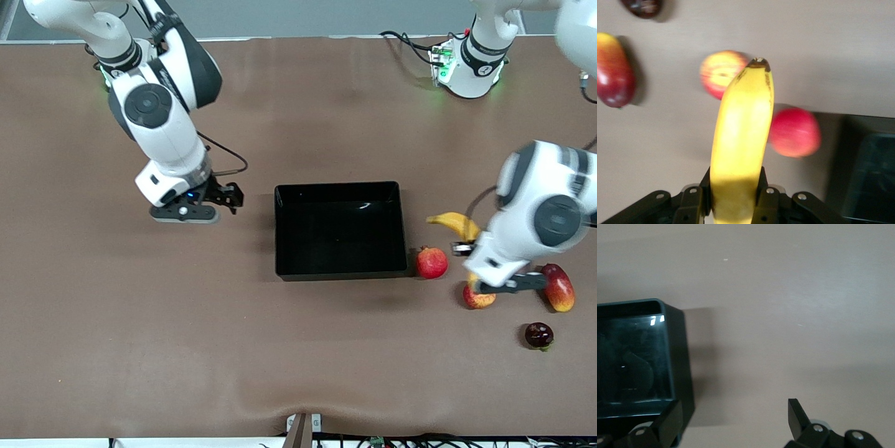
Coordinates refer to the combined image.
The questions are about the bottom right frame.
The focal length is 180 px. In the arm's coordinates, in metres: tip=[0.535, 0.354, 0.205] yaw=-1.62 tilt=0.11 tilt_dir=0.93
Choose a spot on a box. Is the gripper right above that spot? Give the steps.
Box: at (683, 364)
Spot straight below the gripper: (749, 360)
Offset right in the image ≈ -0.118 m
Offset up in the image ≈ 0.003 m
Image right, in the arm's axes = (cos(yaw), sin(yaw)) = (cos(-1.62), sin(-1.62)) = (-0.049, -0.999)
Image up, in the arm's axes = (-sin(yaw), cos(yaw)) = (0.999, -0.049)
Move = offset right * image right + offset up * image up = -0.118 * (-0.049, -0.999) + 0.003 * (0.999, -0.049) = (0.009, 0.118) m
Goal = tip + move = (0.535, 0.354) + (0.009, 0.118) = (0.544, 0.472) m
Length of the move = sqrt(0.009^2 + 0.118^2) = 0.118 m
Lined up (within 0.02 m)? 0.118 >= 0.02, so no
